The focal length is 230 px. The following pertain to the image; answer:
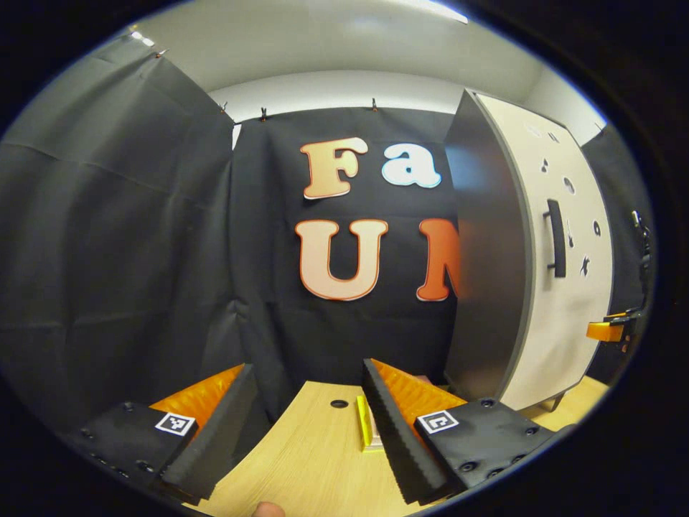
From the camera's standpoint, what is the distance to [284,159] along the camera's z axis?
878 mm

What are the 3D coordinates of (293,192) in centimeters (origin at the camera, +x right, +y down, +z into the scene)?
(-19.2, -29.5, 85.2)

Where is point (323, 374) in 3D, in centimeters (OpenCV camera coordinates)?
(-6.6, 51.5, 79.4)

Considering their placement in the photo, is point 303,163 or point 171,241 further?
point 303,163

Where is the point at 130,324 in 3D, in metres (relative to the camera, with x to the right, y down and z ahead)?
(-0.519, 0.189, 0.357)

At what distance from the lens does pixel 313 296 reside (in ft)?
2.665

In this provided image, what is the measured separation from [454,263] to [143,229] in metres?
0.969

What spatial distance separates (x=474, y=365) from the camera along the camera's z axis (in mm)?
443

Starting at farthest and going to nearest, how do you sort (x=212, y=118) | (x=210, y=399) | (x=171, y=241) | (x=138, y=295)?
(x=212, y=118), (x=171, y=241), (x=138, y=295), (x=210, y=399)

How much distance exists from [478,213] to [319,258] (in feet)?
1.790

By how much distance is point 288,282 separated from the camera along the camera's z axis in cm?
83.7

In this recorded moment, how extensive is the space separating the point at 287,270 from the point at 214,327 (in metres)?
0.363

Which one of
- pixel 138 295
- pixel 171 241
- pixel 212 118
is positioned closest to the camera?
pixel 138 295

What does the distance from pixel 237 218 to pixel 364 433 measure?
0.939 m

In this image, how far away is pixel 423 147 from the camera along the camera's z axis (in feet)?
2.767

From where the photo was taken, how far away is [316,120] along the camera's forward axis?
0.914 meters

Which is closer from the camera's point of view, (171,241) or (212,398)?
(212,398)

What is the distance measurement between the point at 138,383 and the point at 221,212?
75.0 centimetres

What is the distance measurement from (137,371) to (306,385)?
0.581 metres

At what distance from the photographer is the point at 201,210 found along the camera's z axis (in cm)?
67.8

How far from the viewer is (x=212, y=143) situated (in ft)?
2.375

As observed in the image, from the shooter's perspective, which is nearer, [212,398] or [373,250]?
[212,398]

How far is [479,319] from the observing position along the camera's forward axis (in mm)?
476
